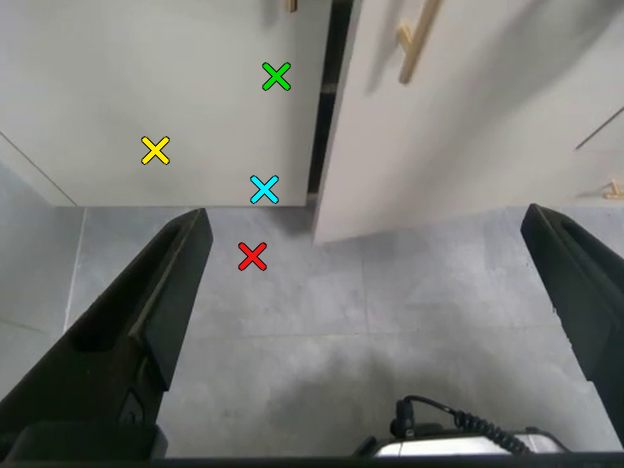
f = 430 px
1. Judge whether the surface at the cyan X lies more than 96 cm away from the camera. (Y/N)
N
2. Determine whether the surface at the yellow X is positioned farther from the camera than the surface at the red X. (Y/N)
N
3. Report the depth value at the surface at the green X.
46.7 cm.
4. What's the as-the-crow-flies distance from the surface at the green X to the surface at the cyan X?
I get 27.8 cm.
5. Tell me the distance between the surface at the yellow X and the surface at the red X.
Best guess: 33.2 cm.
